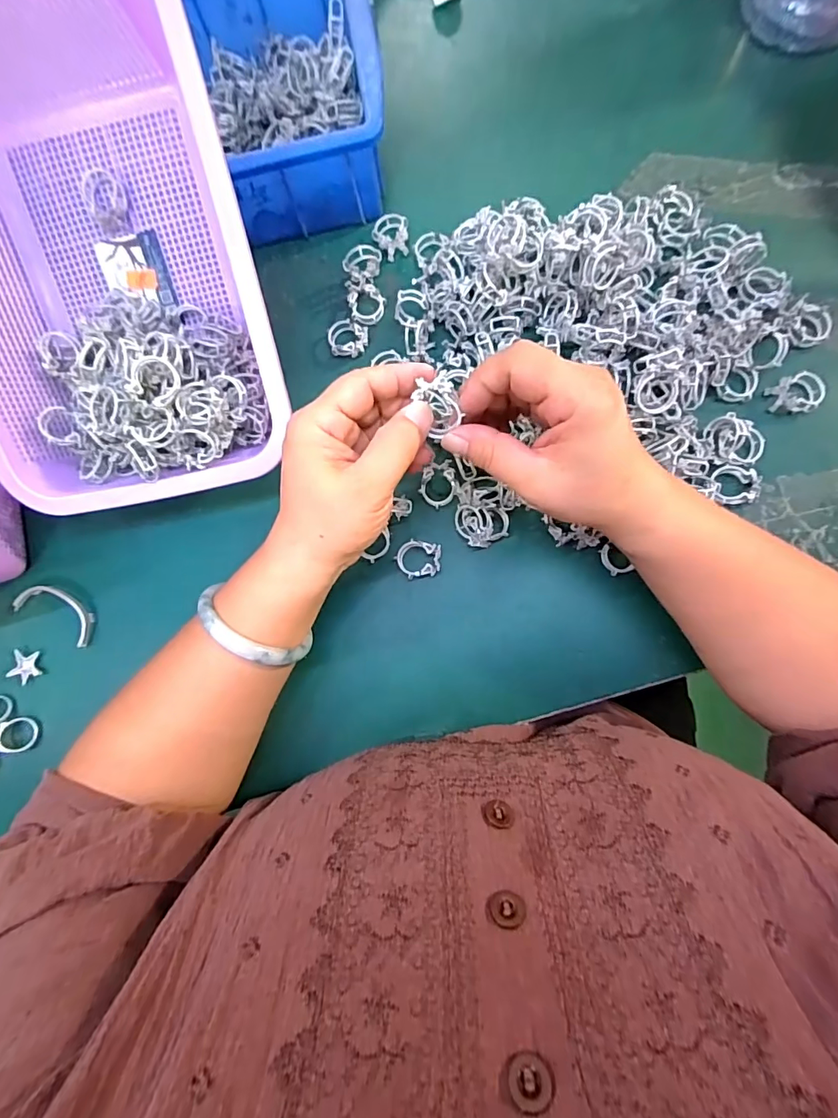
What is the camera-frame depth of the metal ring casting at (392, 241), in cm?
35.6
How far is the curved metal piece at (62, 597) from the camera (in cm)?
33.6
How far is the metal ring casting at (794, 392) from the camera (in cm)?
31.2
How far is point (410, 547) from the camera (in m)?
0.312
